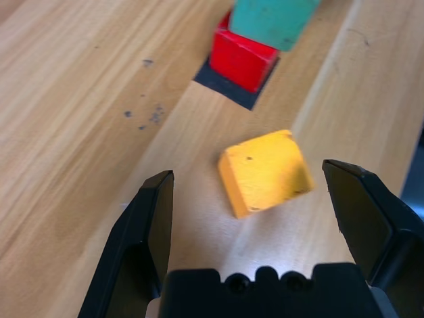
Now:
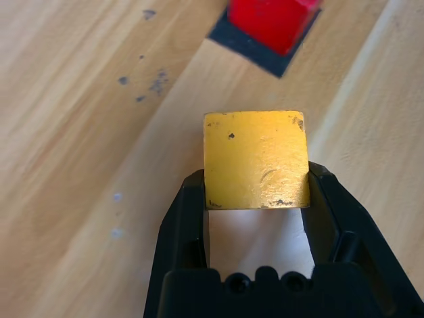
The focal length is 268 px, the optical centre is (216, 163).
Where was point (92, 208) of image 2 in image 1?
[104, 215]
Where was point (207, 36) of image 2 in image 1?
[193, 78]
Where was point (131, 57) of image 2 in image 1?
[134, 95]
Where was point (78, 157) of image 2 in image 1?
[92, 175]
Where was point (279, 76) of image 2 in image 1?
[250, 108]
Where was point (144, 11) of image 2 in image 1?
[143, 61]
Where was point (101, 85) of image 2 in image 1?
[110, 118]
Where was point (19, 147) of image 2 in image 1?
[43, 168]
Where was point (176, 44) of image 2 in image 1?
[170, 85]
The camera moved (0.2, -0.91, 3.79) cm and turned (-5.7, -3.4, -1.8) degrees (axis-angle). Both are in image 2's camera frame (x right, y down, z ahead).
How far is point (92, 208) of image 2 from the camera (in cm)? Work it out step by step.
In image 1: (104, 215)
Lens distortion: small
With the camera's turn undone = (104, 215) rotated by (5.7, 3.4, 1.8) degrees = (123, 184)
Disparity in x = 123 − 92 = 31 px
Pixels from centre = 123 − 216 = -93 px
Depth = (focal length × move right − pixels from centre × move ahead) ÷ disparity = (268 × 0.2 − (-93) × 3.79) ÷ 31 = (53.6 − (-352.47)) ÷ 31 = 406.07 ÷ 31 = 13.1 cm
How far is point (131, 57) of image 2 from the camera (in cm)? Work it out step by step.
In image 1: (134, 95)
Lens distortion: small
With the camera's turn undone = (134, 95) rotated by (5.7, 3.4, 1.8) degrees = (151, 65)
Disparity in x = 151 − 131 = 20 px
Pixels from centre = 151 − 216 = -65 px
Depth = (focal length × move right − pixels from centre × move ahead) ÷ disparity = (268 × 0.2 − (-65) × 3.79) ÷ 20 = (53.6 − (-246.35)) ÷ 20 = 299.95 ÷ 20 = 15.0 cm
